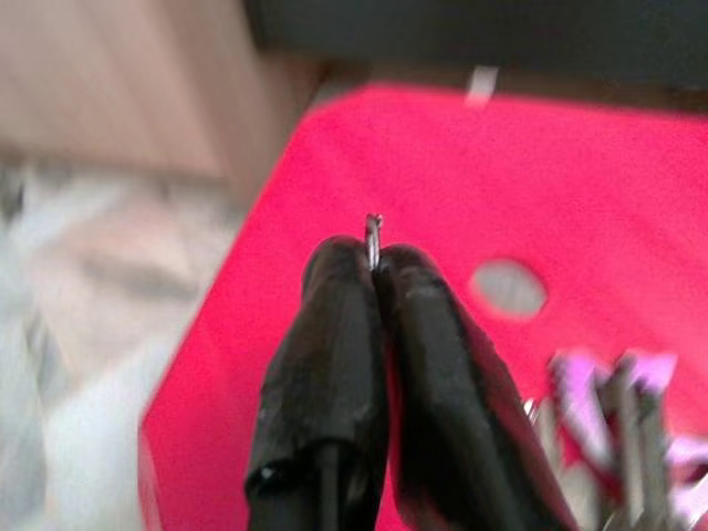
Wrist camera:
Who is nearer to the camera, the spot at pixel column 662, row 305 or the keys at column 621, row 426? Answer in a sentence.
The nearer to the camera, of the spot at pixel column 662, row 305 and the keys at column 621, row 426, is the keys at column 621, row 426.
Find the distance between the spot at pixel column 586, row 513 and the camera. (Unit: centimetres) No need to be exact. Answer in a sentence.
The camera sees the spot at pixel column 586, row 513 at a depth of 13 cm.
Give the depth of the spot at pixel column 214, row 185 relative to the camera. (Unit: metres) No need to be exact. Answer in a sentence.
The spot at pixel column 214, row 185 is at a depth of 0.79 m.
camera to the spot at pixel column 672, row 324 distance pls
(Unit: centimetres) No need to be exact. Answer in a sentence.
The range from the camera to the spot at pixel column 672, row 324 is 16 cm.
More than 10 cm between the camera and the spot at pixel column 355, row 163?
yes
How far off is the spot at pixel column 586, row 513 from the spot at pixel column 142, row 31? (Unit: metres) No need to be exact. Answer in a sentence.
The distance of the spot at pixel column 142, row 31 from the spot at pixel column 586, row 513 is about 0.64 m.
